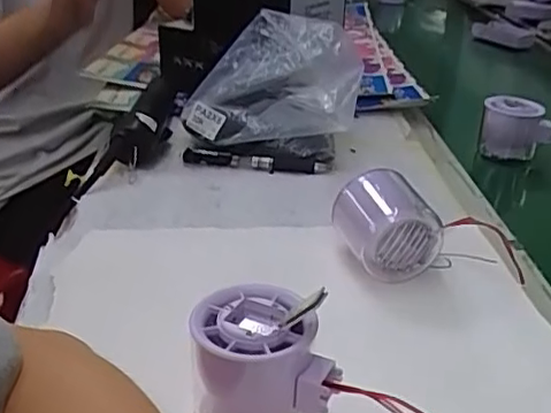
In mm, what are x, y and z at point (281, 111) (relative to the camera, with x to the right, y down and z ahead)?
(5, -90, 611)

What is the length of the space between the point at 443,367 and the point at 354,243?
9.7 cm

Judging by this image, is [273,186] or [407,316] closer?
[407,316]

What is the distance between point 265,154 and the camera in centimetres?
58.5

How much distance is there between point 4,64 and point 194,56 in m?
0.23

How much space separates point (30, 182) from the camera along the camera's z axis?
0.96 m

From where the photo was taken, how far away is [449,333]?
1.268ft

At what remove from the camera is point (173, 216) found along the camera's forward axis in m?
0.51

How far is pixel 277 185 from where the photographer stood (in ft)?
1.87

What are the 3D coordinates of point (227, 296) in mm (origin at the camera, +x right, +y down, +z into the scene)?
(-24, 44, 318)

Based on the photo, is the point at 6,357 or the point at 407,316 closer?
the point at 6,357

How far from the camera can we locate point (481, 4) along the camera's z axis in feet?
4.41

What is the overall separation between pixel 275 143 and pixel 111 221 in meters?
0.17

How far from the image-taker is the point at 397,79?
856 millimetres

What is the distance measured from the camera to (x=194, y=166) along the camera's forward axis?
0.60 m

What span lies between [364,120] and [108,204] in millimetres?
321

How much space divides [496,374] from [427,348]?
0.04 metres

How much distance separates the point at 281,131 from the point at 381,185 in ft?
0.60

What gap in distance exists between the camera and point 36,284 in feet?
1.36

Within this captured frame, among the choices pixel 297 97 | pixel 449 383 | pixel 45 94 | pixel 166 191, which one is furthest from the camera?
pixel 45 94

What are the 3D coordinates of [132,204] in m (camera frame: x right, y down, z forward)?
(-0.113, -0.002, 0.516)

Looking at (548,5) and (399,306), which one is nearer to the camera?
(399,306)

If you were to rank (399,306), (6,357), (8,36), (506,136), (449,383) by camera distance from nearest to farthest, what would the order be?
(6,357) → (449,383) → (399,306) → (506,136) → (8,36)
